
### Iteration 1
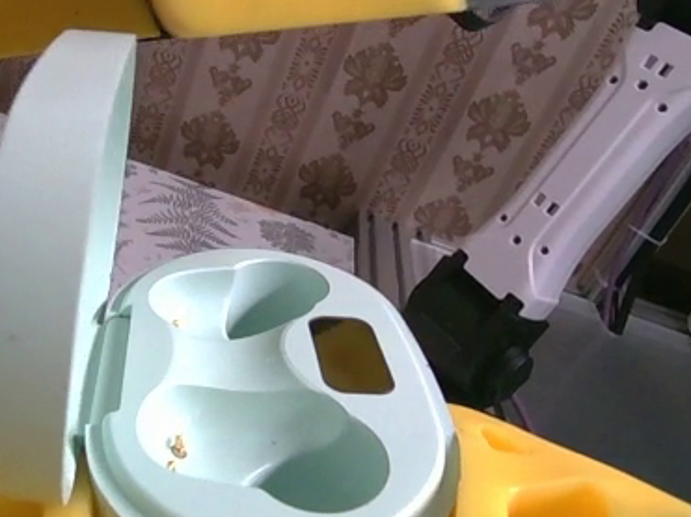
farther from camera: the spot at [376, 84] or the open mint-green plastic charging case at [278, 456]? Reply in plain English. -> In this photo, of the spot at [376, 84] and the open mint-green plastic charging case at [278, 456], the more distant one is the spot at [376, 84].
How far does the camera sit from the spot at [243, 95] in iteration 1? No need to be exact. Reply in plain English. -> The spot at [243, 95] in iteration 1 sits 765 mm from the camera.
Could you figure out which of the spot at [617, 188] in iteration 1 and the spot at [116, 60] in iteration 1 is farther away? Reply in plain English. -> In terms of distance to the camera, between the spot at [617, 188] in iteration 1 and the spot at [116, 60] in iteration 1 the larger belongs to the spot at [617, 188] in iteration 1.

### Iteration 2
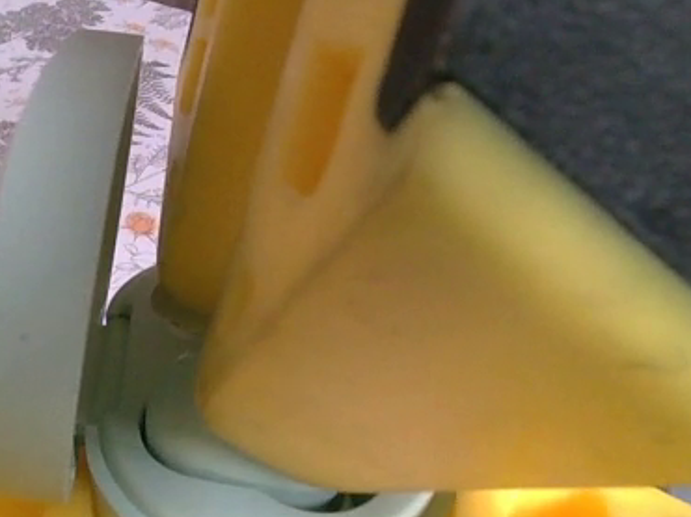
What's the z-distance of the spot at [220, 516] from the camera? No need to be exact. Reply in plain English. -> From the lens, the spot at [220, 516] is about 65 mm away.
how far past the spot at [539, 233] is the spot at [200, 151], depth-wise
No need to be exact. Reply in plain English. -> The offset in depth of the spot at [200, 151] relative to the spot at [539, 233] is 48 mm.
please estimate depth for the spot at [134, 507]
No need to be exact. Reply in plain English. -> From where the picture was taken, the spot at [134, 507] is about 66 mm away.

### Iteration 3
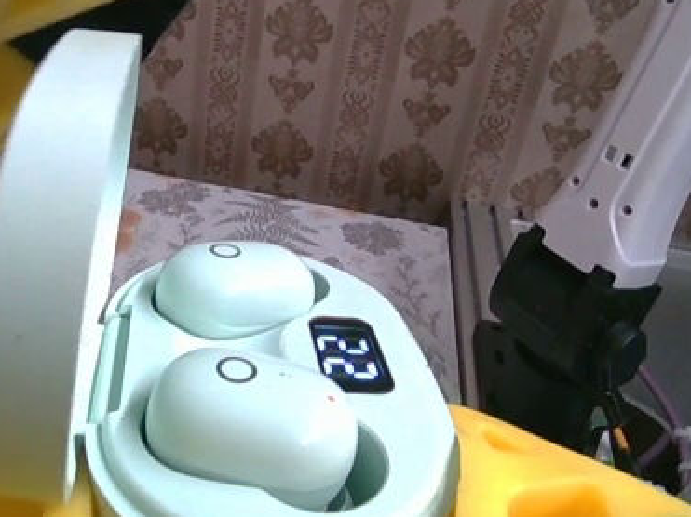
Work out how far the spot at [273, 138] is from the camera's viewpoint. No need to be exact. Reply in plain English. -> The spot at [273, 138] has a depth from the camera of 777 mm.
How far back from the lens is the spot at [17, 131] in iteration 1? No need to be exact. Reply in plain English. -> Seen from the camera, the spot at [17, 131] in iteration 1 lies at a depth of 60 mm.
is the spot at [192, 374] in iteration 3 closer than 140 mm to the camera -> yes
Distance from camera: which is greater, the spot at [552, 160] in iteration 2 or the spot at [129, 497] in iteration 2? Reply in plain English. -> Of the spot at [552, 160] in iteration 2 and the spot at [129, 497] in iteration 2, the camera is farther from the spot at [129, 497] in iteration 2.
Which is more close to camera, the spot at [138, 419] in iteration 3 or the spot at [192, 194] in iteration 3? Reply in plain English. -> Out of the spot at [138, 419] in iteration 3 and the spot at [192, 194] in iteration 3, closest to the camera is the spot at [138, 419] in iteration 3.
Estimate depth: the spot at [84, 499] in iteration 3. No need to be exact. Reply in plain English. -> From the lens, the spot at [84, 499] in iteration 3 is about 67 mm away.
